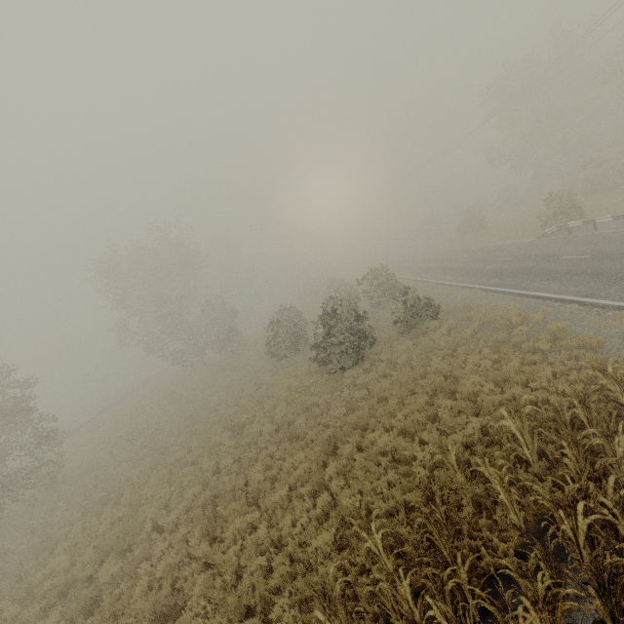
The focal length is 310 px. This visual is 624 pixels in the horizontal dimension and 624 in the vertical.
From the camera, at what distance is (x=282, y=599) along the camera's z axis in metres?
6.38

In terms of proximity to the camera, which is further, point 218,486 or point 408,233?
point 408,233

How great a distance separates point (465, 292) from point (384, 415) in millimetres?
12632

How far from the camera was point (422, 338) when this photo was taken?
16094 millimetres

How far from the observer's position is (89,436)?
108 feet

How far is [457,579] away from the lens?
471cm

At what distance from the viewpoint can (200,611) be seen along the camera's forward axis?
724cm

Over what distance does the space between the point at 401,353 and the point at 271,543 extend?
10044 mm

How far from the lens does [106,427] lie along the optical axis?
106 ft

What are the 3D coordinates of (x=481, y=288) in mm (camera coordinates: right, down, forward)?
(10310, -1456, 19016)

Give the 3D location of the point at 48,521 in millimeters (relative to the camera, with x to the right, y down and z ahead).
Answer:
(-14344, 11374, 16969)

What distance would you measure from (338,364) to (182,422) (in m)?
12.4

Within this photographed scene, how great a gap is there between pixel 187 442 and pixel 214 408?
5151 millimetres

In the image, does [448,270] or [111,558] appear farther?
[448,270]

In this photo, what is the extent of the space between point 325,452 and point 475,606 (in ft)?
20.2

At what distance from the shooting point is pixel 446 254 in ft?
112

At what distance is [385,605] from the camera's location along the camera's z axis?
5.80 metres

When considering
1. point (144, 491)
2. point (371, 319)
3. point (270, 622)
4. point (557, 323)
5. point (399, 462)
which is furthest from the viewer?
point (371, 319)

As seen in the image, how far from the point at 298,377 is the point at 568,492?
51.0 ft

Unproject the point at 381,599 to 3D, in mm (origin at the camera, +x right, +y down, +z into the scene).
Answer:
(1215, 5004, 5438)

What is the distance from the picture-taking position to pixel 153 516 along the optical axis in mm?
11906

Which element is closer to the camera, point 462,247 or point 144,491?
point 144,491

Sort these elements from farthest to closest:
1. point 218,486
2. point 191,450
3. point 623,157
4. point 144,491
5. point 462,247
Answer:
point 462,247, point 623,157, point 191,450, point 144,491, point 218,486
